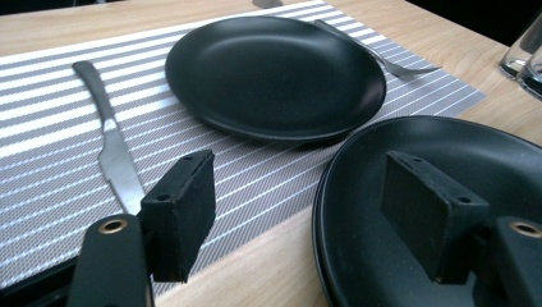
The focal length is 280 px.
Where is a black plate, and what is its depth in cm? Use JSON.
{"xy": [279, 82], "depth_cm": 28.5}
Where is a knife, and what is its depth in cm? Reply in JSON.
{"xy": [115, 160], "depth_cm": 20.8}
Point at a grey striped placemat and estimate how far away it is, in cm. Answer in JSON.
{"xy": [56, 196], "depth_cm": 18.6}
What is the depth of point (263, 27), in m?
0.333
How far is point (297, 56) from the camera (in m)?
0.321
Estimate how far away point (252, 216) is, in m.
0.191
